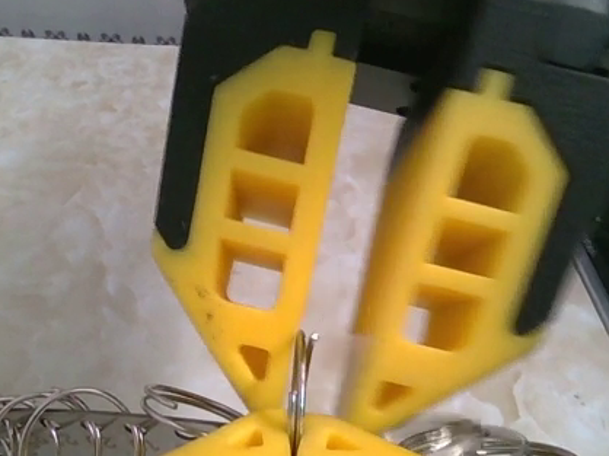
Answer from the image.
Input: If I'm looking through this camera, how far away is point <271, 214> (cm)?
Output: around 10.3 cm
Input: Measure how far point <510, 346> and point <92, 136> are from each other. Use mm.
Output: around 390 mm
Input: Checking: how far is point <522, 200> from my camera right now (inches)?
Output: around 3.5 in
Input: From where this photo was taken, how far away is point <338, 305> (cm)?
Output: around 32.1 cm
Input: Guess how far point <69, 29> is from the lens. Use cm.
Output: around 60.4 cm
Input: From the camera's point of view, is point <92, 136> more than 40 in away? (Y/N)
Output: N
